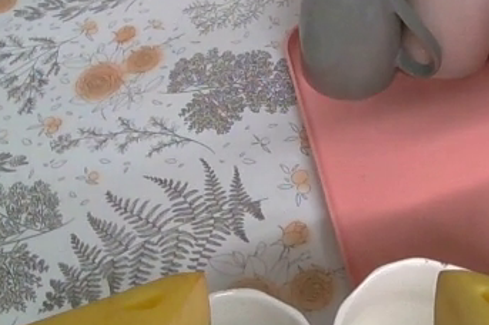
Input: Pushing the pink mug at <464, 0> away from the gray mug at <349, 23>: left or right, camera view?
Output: right
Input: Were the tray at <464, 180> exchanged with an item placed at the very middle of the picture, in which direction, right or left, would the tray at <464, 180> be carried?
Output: left
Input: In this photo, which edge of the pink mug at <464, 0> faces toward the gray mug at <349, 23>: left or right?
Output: left
